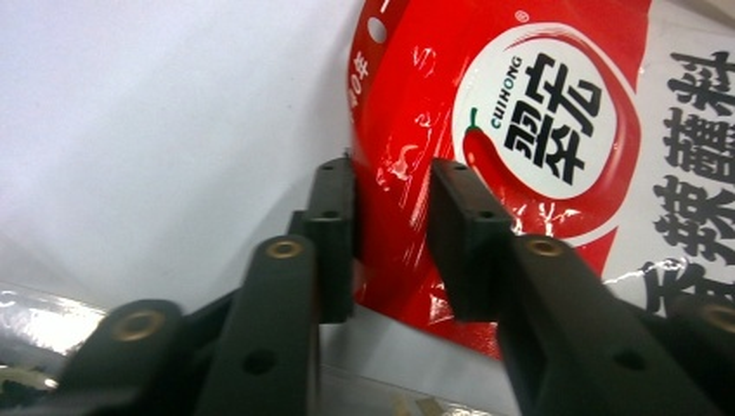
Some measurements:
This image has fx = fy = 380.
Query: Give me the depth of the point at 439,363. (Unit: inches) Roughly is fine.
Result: 4 inches
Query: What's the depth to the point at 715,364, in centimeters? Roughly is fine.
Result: 6 centimeters
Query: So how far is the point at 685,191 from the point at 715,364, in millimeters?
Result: 89 millimeters
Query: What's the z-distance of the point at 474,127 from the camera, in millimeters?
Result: 115 millimeters
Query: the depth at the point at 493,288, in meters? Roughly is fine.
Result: 0.08 meters
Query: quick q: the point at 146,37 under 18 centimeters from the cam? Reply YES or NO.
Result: YES
